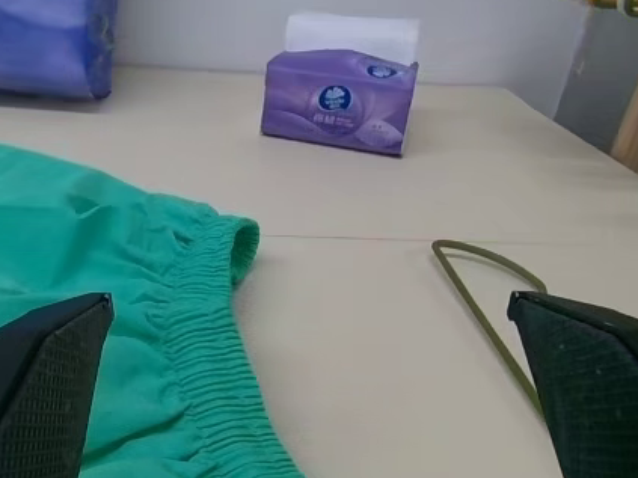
**Pixel (x=361, y=101) or pixel (x=153, y=261): which one is nearer the camera?**
Pixel (x=153, y=261) sits closer.

**What's the range from the camera to pixel (x=134, y=219), in inches?**
About 10.6 inches from the camera.

**How far away from the viewer does pixel (x=475, y=276) sit, in inches?**
That's 12.8 inches.

**Let me know the depth of pixel (x=44, y=385). Give it in inches.**
2.8 inches.

**Kindly provide the distance between pixel (x=44, y=385) and pixel (x=134, y=219). Give it in inches.**
Somewhere around 8.2 inches.

**I need to know which of pixel (x=293, y=97) and pixel (x=365, y=270) is farther from the camera.**
Pixel (x=293, y=97), by depth.

